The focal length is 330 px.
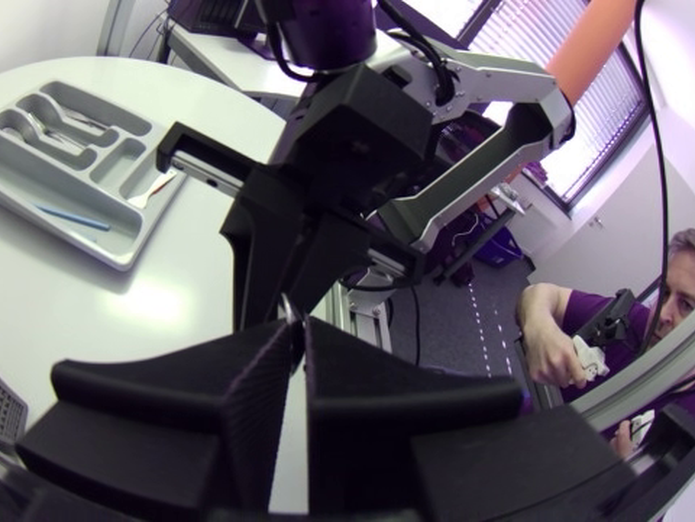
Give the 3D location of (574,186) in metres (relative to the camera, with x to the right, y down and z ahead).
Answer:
(2.607, -0.776, 3.024)

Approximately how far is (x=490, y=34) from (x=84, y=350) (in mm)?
2845

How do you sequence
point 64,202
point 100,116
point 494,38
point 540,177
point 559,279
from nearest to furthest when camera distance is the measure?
point 64,202 < point 100,116 < point 494,38 < point 540,177 < point 559,279

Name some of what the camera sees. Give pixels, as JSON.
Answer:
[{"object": "drawer organizer", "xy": [54, 151]}]

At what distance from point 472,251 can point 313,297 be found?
1969 mm

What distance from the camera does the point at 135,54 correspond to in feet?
3.105

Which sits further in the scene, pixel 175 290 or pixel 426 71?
pixel 175 290

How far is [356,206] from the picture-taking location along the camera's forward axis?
0.168 m

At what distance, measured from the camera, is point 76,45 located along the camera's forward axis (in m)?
0.608

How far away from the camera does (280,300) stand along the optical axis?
14.1cm

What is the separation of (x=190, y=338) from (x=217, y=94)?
0.653 m

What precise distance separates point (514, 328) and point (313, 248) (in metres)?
2.638

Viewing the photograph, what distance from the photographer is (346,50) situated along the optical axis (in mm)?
153

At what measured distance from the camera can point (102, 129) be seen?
416 mm

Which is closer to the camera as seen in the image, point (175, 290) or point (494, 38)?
point (175, 290)

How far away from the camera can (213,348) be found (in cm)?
6.9

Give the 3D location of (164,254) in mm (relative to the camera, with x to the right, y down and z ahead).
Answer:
(-235, -5, 377)

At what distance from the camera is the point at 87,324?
26.6cm
